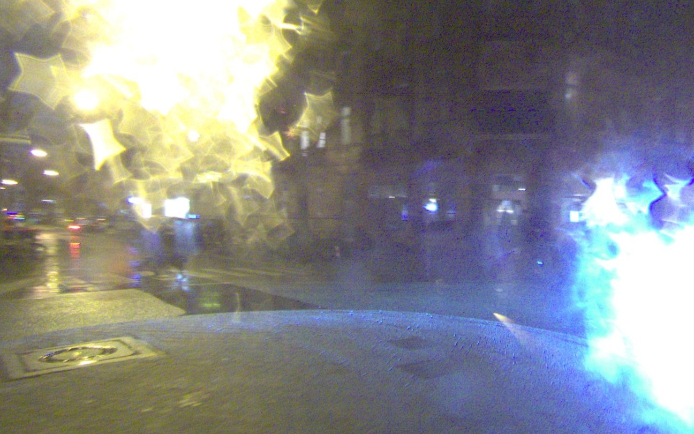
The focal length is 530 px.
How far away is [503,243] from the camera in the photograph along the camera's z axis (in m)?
22.8

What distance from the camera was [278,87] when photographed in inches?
785

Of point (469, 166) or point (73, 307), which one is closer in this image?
point (73, 307)

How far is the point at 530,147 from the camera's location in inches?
785

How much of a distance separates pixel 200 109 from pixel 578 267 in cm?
3998

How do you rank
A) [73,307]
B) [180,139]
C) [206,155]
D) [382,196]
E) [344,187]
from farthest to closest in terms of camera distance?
[180,139]
[206,155]
[344,187]
[382,196]
[73,307]

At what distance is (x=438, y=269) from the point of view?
15049 mm

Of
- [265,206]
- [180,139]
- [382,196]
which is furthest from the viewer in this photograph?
[180,139]

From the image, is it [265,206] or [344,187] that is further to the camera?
[265,206]

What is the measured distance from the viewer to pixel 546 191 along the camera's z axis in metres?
19.8

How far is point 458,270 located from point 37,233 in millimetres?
13494

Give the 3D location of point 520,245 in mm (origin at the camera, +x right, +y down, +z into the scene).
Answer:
(6619, 1035, 19547)

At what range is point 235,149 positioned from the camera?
138ft

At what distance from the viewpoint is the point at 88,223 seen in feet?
184

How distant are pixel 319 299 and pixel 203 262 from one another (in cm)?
887

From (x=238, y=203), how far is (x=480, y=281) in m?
24.6

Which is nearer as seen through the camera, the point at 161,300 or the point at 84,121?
the point at 161,300

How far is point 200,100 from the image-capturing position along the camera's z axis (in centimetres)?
4807

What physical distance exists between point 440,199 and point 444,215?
2.55 feet

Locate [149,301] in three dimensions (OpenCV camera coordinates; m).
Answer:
(-3.36, 1.39, 9.44)

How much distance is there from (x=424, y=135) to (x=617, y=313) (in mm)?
15182

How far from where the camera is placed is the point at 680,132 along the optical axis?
87.4ft

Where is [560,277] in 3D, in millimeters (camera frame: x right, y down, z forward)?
(5498, 1492, 13108)
